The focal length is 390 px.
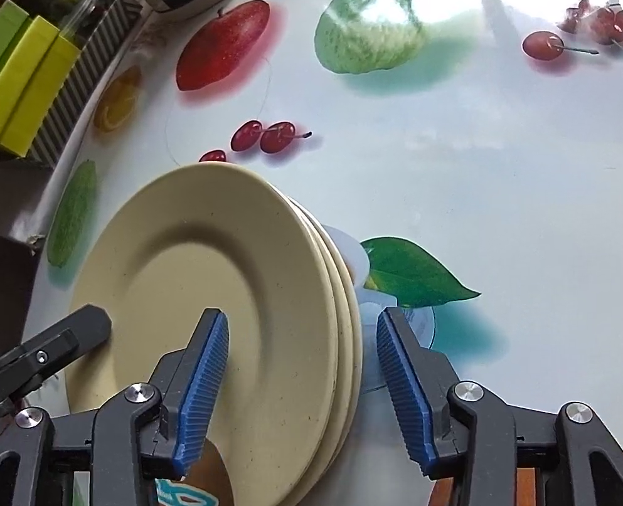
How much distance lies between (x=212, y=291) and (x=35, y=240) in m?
0.298

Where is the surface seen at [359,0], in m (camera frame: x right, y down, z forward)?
(0.029, -0.143, 0.185)

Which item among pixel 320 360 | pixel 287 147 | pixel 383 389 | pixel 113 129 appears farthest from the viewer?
pixel 113 129

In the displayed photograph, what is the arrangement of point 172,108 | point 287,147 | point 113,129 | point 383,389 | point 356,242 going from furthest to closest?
point 113,129, point 172,108, point 287,147, point 356,242, point 383,389

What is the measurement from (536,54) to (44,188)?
0.430 metres

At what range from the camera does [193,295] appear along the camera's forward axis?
0.147 metres

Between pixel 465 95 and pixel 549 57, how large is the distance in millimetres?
44

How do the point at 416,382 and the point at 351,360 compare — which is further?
the point at 351,360

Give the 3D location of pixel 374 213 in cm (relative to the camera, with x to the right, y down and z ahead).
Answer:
(2.4, -1.5, 14.7)

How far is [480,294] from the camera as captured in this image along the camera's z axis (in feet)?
0.391

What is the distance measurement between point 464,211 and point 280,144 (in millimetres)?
93

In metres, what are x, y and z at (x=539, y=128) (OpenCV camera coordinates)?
(0.087, -0.045, 0.122)

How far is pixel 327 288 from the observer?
0.110 meters

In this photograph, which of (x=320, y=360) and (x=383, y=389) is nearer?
(x=320, y=360)

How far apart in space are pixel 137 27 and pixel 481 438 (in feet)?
1.619

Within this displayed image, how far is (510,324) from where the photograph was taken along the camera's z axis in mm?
112

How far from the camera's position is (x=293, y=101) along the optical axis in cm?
18.4

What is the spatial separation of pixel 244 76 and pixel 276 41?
30mm

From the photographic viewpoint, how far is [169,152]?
0.731ft

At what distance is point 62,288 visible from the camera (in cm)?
24.9

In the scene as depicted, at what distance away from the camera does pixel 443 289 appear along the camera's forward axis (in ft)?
0.413

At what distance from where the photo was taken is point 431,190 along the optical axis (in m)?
0.137

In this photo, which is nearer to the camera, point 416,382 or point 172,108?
point 416,382
